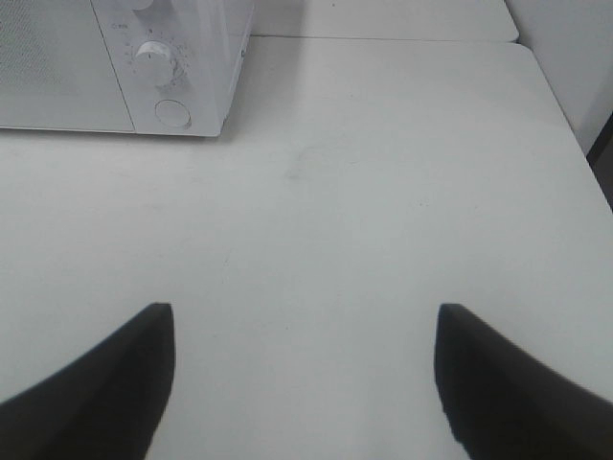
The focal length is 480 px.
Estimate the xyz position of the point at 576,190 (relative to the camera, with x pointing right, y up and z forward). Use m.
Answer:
(0.273, 0.022, 0.489)

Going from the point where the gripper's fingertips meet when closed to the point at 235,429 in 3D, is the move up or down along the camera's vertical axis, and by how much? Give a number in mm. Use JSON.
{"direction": "down", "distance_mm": 119}

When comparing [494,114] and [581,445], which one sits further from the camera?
[494,114]

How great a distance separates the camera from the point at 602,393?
34.9cm

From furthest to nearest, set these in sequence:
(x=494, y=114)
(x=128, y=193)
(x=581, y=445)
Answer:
(x=494, y=114) > (x=128, y=193) > (x=581, y=445)

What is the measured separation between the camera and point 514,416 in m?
0.084

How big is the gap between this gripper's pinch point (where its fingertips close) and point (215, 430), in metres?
0.251

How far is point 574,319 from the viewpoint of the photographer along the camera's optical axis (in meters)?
0.389

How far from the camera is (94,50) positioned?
17.82 inches

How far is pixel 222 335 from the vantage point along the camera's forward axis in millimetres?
380

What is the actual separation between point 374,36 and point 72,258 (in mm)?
503

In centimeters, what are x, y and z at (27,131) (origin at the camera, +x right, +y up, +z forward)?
(-32.0, 9.1, 55.3)

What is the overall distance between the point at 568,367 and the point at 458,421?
310mm

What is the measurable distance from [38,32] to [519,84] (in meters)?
0.547

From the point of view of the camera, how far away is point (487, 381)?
94 millimetres

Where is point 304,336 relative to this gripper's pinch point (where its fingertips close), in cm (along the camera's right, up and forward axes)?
(-0.2, -6.8, 25.8)

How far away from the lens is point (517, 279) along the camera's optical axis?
1.363 ft

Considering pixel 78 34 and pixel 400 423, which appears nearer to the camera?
pixel 400 423

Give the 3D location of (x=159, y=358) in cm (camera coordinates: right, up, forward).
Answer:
(-3.2, -3.2, 10.4)

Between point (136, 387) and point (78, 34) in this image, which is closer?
point (136, 387)

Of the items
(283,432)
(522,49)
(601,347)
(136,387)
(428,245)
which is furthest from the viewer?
(522,49)

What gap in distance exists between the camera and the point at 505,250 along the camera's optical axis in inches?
17.18

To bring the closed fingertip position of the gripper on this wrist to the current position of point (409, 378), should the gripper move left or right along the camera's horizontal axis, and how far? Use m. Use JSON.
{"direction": "right", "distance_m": 0.076}

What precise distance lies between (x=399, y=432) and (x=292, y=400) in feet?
0.253

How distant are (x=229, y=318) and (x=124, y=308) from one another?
88 mm

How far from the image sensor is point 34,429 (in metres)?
0.065

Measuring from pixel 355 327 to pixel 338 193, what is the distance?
152mm
